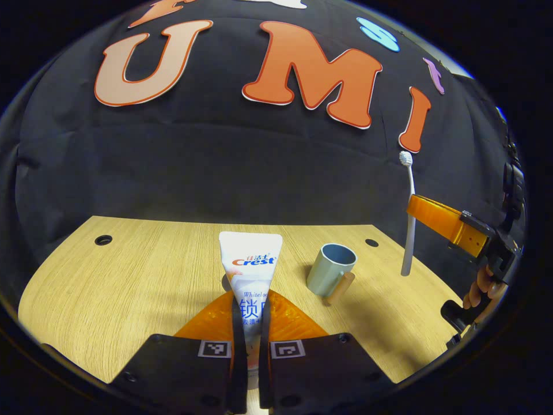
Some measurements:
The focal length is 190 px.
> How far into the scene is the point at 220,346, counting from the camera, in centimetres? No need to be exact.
about 6 cm
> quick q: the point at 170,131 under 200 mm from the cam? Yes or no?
no
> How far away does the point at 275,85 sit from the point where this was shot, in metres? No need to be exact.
about 0.34 m
